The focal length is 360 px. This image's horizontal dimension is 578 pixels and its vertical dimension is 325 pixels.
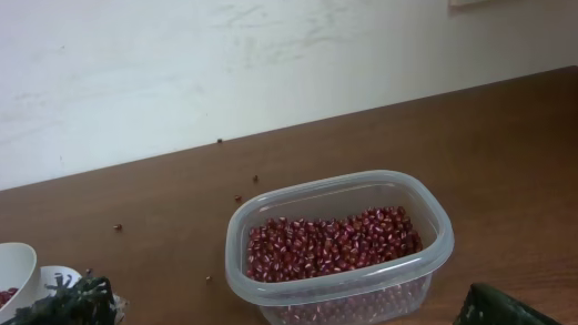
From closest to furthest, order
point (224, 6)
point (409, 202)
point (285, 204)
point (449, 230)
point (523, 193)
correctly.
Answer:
1. point (449, 230)
2. point (409, 202)
3. point (285, 204)
4. point (523, 193)
5. point (224, 6)

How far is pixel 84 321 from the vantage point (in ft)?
0.261

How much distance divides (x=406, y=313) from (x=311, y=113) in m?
0.413

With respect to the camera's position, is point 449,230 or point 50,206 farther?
point 50,206

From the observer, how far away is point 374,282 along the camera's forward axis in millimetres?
221

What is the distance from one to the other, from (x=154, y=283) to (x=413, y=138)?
38.2 centimetres

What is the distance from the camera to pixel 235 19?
544 mm

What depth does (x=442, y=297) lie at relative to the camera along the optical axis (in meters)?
0.279

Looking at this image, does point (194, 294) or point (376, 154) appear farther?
point (376, 154)

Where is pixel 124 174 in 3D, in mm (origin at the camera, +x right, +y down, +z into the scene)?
(-268, 20, 590)

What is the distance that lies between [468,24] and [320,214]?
0.460m

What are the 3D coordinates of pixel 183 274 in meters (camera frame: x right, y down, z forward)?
(-0.105, 0.112, 0.360)

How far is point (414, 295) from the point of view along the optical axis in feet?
0.835

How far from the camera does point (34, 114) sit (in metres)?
0.581

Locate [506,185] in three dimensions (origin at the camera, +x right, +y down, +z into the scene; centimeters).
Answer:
(23.5, 2.5, 38.4)

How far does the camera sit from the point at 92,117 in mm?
591

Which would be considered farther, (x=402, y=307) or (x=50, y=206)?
(x=50, y=206)

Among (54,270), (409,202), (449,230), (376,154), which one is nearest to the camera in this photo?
(449,230)

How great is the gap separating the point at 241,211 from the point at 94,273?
0.666 feet

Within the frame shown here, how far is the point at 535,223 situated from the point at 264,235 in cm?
24.9

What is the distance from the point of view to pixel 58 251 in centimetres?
43.7

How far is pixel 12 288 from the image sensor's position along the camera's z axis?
0.313m

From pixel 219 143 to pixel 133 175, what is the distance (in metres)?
0.148
